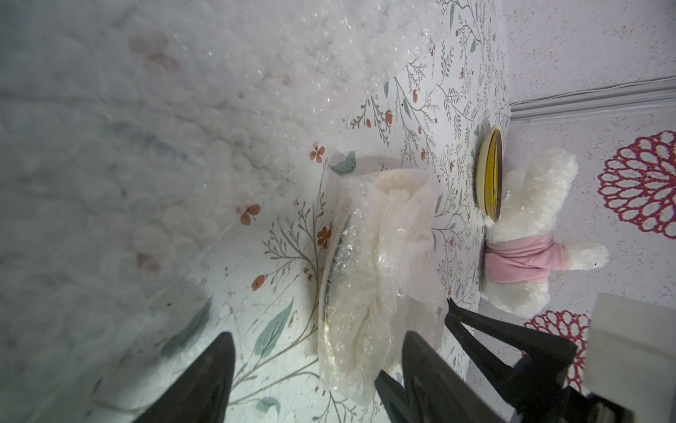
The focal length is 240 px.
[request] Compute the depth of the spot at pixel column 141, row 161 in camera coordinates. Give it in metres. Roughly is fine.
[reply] The depth is 0.08 m.
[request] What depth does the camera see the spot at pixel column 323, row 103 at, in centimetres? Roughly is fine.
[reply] It's about 13 cm away.
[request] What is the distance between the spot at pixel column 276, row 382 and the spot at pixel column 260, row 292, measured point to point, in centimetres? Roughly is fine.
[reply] I'd say 5 cm.
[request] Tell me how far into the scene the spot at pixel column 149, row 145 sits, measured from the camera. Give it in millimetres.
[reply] The depth is 81 mm.
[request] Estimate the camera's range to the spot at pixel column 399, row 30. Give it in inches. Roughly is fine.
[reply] 7 in from the camera.
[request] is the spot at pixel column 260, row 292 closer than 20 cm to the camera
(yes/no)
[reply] Yes.
